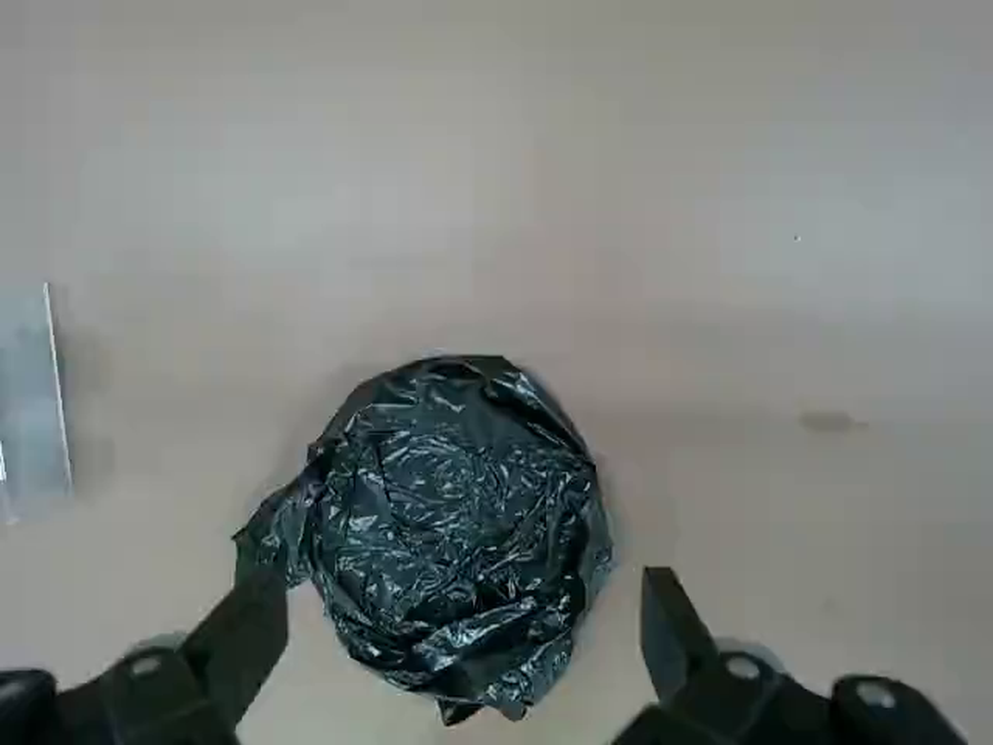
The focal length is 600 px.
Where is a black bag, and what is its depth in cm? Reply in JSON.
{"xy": [442, 519], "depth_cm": 64.0}
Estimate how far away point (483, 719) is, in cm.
69.4
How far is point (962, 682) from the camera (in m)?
0.665
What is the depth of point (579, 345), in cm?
60.6
